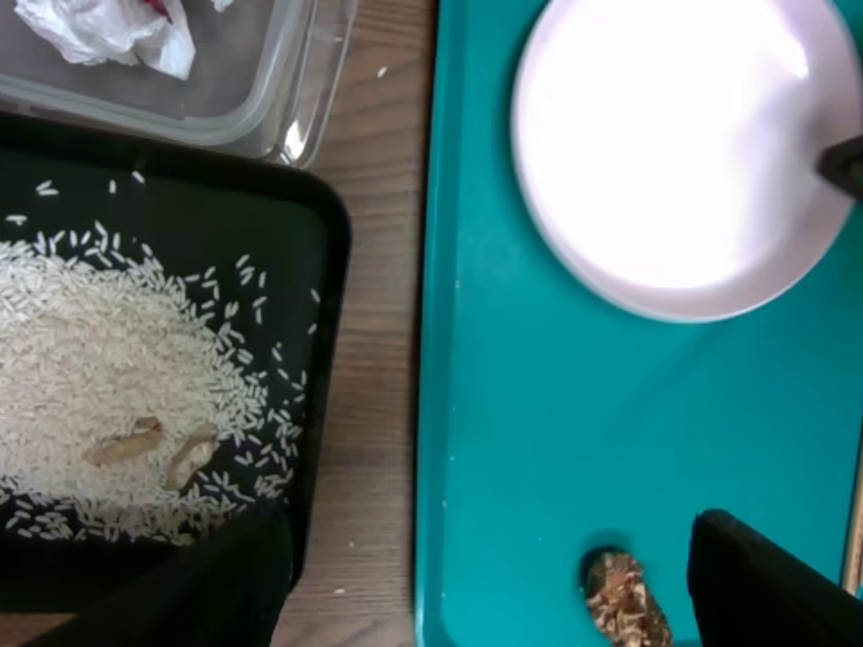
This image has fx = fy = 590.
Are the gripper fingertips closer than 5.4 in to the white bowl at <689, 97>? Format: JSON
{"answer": false}
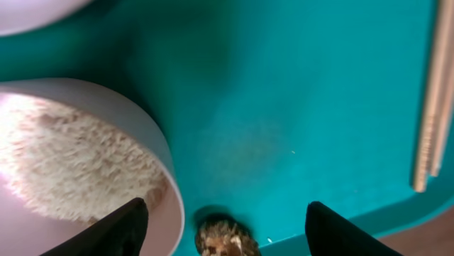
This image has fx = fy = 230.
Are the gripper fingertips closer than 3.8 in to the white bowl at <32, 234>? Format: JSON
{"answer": false}
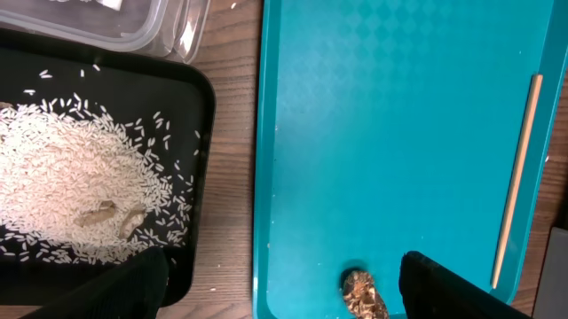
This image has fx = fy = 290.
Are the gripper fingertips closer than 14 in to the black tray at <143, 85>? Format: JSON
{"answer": true}
